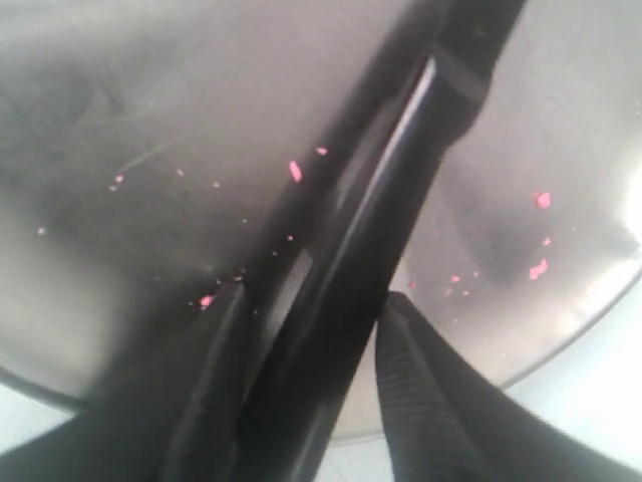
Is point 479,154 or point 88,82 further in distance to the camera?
point 479,154

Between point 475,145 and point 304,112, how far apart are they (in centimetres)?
5.1

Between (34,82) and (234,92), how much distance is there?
4.0cm

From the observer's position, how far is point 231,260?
125 mm

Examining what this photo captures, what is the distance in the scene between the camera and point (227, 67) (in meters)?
0.112

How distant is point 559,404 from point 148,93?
0.586ft

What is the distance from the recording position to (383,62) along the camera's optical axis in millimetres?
125

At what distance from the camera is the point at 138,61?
0.106 metres

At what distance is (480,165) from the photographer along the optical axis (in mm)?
142

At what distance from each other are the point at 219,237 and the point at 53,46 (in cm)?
5.3

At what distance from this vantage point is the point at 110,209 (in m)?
0.112

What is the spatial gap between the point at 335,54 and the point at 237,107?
0.027 metres

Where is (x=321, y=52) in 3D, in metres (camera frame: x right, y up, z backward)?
(0.001, 0.039, -0.118)

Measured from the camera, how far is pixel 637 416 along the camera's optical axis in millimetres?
202

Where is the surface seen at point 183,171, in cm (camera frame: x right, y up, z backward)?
(-3.2, 1.1, -11.5)

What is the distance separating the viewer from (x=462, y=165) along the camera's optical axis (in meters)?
0.140

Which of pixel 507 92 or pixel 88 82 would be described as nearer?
pixel 88 82

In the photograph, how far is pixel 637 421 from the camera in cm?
20.3

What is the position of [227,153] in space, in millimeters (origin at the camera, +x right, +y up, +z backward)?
(-22, 15, -117)

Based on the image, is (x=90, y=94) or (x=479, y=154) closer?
(x=90, y=94)
